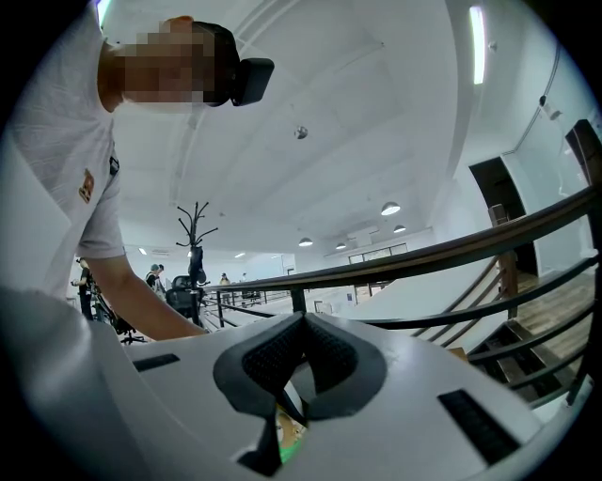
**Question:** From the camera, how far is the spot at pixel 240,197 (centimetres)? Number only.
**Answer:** 445.3

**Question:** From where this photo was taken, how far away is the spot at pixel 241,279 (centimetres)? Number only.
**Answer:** 604.1

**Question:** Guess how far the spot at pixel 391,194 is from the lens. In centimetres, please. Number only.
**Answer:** 504.4

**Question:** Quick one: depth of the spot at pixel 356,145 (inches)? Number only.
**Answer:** 120.2

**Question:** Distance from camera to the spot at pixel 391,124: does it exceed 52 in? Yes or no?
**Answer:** yes

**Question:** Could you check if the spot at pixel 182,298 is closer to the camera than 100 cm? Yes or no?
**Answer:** no

